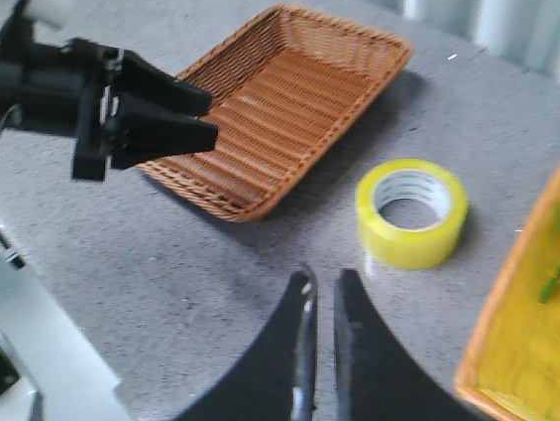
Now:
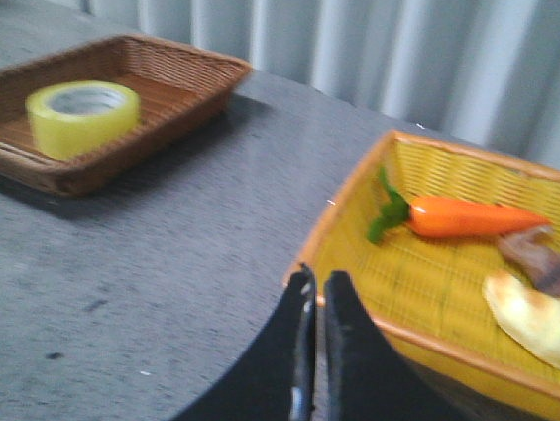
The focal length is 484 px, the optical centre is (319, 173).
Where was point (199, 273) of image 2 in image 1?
hidden
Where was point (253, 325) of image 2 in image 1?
hidden
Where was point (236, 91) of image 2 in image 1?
hidden
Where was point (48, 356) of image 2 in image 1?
hidden
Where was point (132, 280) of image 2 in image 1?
hidden
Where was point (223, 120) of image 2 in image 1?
[379, 107]
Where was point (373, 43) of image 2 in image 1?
out of view
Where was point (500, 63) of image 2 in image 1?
out of view
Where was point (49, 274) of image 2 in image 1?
[244, 310]
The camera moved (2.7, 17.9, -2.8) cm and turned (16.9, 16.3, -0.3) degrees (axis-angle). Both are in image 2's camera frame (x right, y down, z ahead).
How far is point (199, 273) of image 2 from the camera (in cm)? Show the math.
Same point in image 1: hidden, so can't triangulate
Depth: about 42.7 cm
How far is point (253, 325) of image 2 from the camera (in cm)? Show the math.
Same point in image 1: hidden, so can't triangulate
Depth: about 38.7 cm
